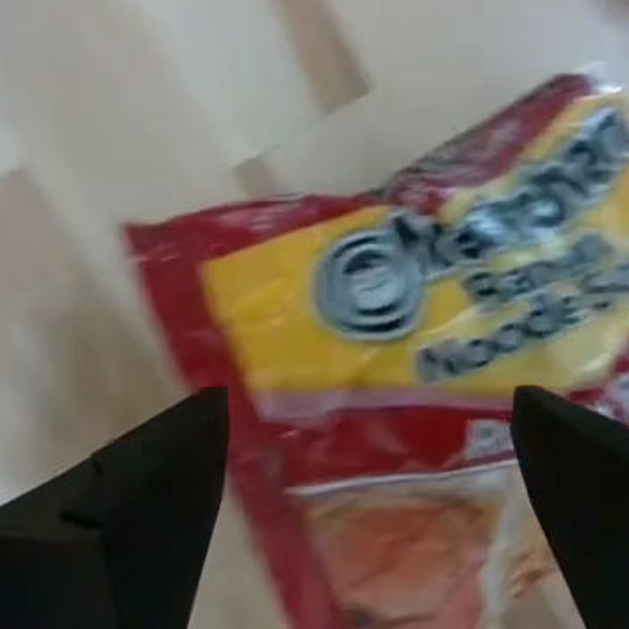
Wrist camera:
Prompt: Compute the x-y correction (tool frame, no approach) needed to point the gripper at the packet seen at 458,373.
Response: Right 17 mm, up 7 mm

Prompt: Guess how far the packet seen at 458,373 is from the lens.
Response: About 110 mm

